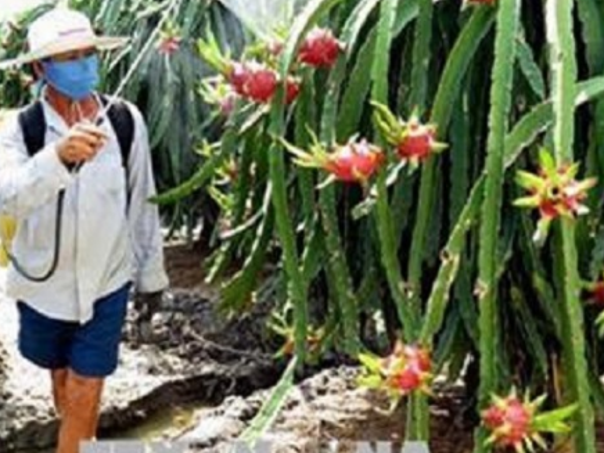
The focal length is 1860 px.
(1) I'd like the real length of the red dragon fruit at [342, 160], please. Give it in m. A rough figure will do.
Solution: 0.2
(2) how far away is the red dragon fruit at [342, 160] from the camera in this shot
Give it in m. A rough figure will do.
Solution: 4.0
